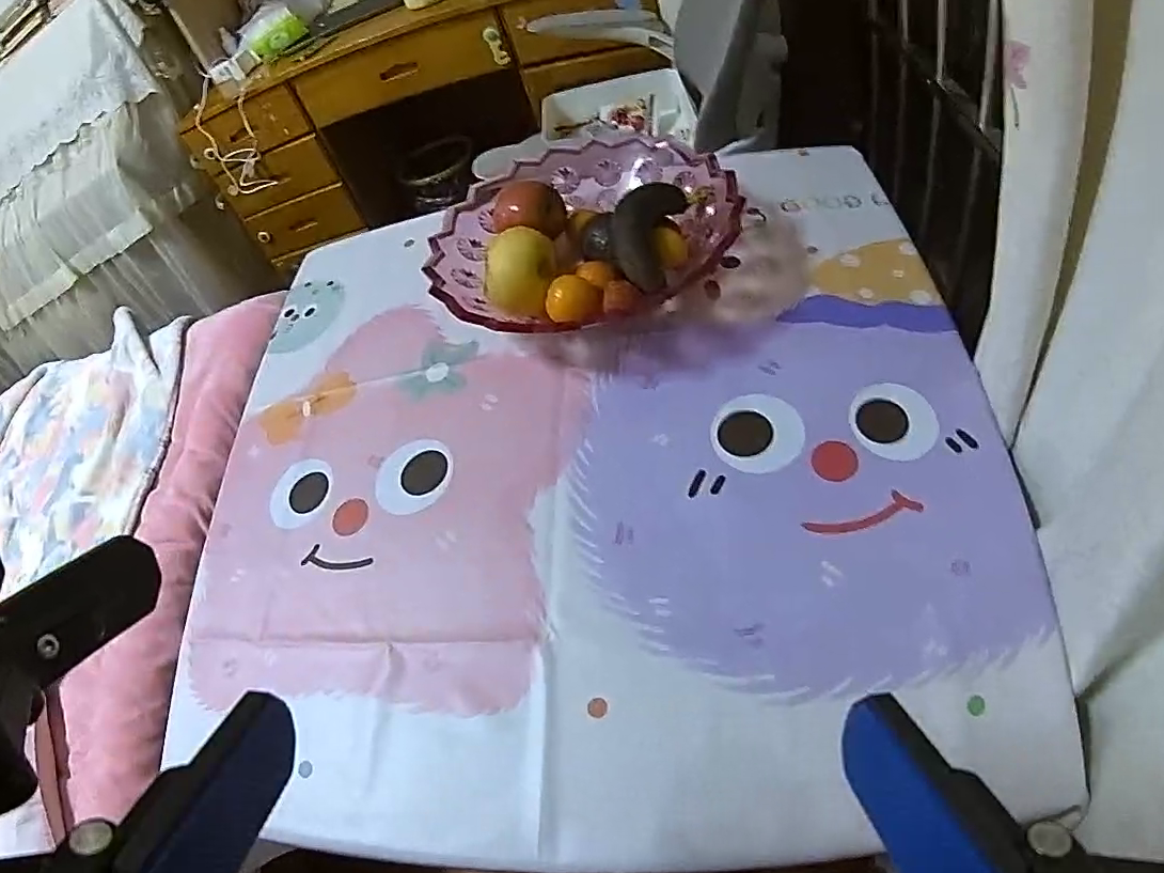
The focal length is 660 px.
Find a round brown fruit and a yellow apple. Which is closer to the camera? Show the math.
Round brown fruit: pixel (521, 202), depth ≈ 53.7 cm
Yellow apple: pixel (521, 255), depth ≈ 48.3 cm
Depths: 48.3 < 53.7
Closer: yellow apple
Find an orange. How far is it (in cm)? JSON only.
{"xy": [575, 299], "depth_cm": 48.0}
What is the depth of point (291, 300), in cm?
69.9
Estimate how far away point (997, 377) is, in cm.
38.3
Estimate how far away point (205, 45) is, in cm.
122.2
